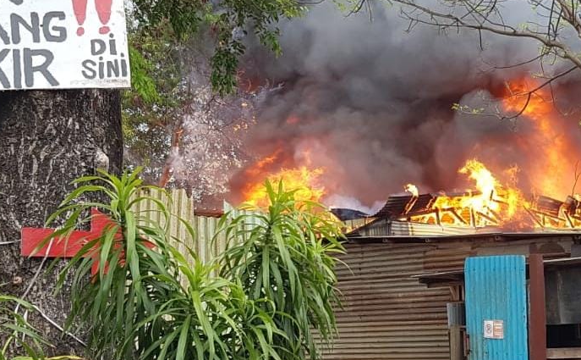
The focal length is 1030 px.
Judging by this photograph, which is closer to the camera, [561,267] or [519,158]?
[561,267]

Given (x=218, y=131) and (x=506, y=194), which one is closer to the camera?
(x=506, y=194)

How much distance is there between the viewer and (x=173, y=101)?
2878 cm

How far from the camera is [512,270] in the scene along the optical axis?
47.1 ft

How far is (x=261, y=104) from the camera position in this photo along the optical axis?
31223 millimetres

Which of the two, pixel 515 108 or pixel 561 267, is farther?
pixel 515 108

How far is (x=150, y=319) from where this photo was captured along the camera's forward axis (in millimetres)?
4544

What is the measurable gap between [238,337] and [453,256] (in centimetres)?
1182

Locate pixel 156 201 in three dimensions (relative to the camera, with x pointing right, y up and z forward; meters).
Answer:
(-0.62, -0.10, 4.98)

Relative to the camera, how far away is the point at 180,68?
1102 inches

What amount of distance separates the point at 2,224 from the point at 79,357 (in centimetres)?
81

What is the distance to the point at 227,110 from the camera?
32072 mm

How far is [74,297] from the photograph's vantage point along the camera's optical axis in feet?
15.9

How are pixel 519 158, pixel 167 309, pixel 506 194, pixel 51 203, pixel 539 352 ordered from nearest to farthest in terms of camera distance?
pixel 167 309
pixel 51 203
pixel 539 352
pixel 506 194
pixel 519 158

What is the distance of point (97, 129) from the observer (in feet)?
18.8

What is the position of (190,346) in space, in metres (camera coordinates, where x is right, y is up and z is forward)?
(-0.44, -0.74, 4.71)

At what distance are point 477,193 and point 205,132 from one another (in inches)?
454

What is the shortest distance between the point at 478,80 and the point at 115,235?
25.5 m

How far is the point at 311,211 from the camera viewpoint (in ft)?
17.6

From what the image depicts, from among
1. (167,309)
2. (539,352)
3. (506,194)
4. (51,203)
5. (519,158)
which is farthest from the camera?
(519,158)

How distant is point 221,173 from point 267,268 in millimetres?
27339

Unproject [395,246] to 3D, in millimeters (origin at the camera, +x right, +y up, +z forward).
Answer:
(1751, -1103, 17106)

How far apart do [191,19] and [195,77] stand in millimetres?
16871
